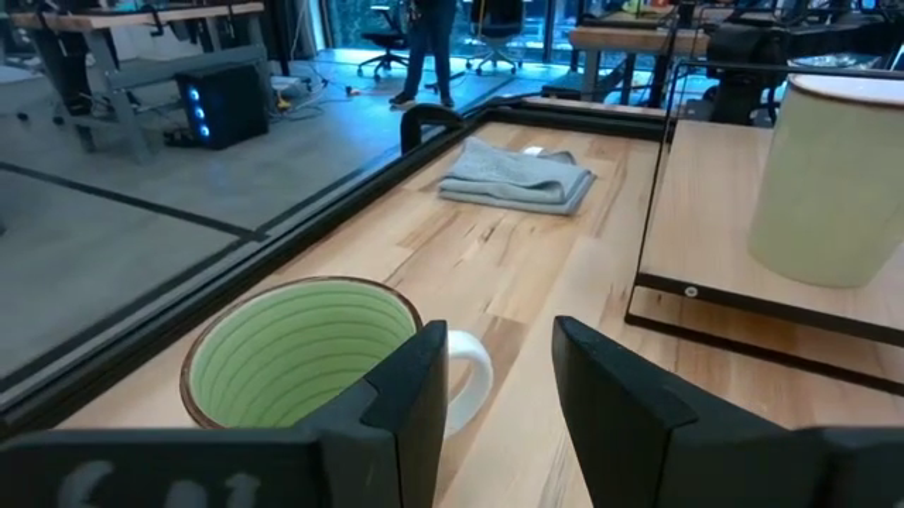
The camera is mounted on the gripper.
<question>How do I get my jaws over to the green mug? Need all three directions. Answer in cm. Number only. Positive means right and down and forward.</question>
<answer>[-8.5, 5.3, 8.5]</answer>
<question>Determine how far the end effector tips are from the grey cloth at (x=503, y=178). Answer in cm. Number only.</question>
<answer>42.8</answer>
